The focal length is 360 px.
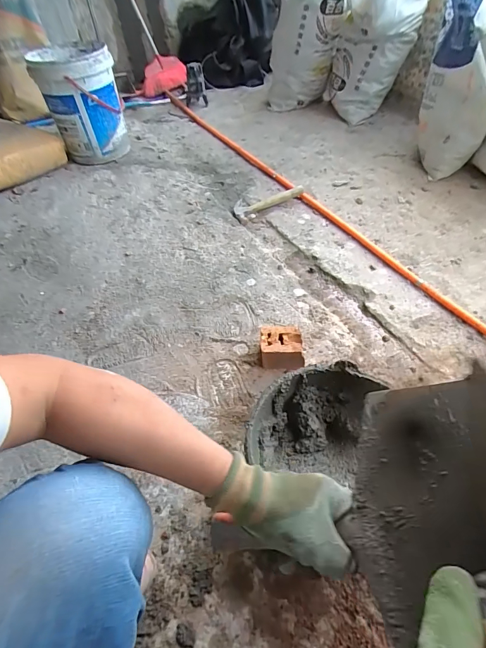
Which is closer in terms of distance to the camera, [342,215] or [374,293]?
[374,293]

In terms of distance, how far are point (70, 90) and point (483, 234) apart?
145.1 centimetres

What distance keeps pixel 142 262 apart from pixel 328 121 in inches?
50.47

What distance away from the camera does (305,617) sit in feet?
1.775

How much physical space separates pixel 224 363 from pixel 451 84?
4.272 ft

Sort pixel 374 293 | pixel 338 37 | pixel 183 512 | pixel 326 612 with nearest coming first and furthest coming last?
pixel 326 612, pixel 183 512, pixel 374 293, pixel 338 37

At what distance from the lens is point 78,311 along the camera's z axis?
36.94 inches

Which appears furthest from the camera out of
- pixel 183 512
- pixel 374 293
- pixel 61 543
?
pixel 374 293

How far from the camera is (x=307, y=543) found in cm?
30.5

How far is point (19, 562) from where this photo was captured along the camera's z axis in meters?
0.252

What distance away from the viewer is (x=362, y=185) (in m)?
1.367

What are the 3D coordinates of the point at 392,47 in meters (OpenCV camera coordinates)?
(0.658, -1.214, 1.565)

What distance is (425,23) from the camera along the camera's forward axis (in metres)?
1.554

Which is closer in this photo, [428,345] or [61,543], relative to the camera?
[61,543]

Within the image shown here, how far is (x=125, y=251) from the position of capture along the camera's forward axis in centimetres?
109.7

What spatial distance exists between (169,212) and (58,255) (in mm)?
385

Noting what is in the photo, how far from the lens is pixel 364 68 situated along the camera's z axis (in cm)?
164.5

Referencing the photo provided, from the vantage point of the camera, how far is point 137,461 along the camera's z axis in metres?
0.342

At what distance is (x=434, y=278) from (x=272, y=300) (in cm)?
48.7

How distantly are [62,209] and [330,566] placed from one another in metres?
1.347

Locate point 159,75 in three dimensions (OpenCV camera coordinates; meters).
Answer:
(-0.436, -1.292, 1.853)

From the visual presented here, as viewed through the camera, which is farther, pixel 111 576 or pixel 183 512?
pixel 183 512

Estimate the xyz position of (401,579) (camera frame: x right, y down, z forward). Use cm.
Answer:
(13.3, 21.4, 29.8)
